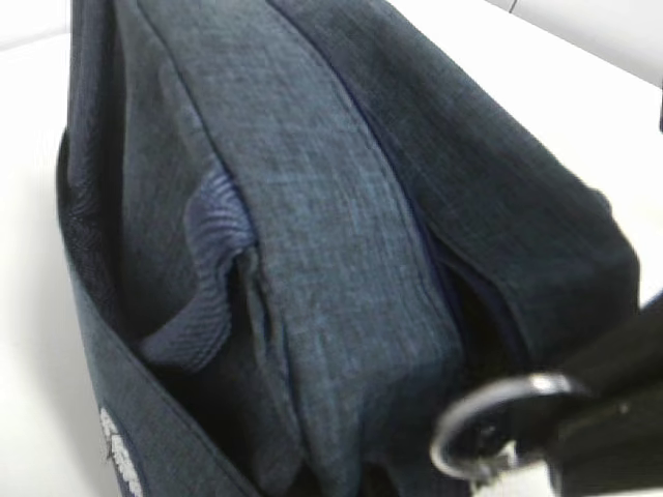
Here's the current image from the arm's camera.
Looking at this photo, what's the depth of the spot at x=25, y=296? Its depth is about 27.7 centimeters.
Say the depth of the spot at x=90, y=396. Somewhere near 24.9 centimeters.
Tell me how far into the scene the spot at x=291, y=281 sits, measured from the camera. It's roughly 10.4 centimeters from the lens.
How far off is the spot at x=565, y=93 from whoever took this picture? I'd estimate 58.4 centimeters.
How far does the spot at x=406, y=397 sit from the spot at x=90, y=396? Best guess: 20.0 centimeters.
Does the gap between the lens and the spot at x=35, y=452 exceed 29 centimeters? No.
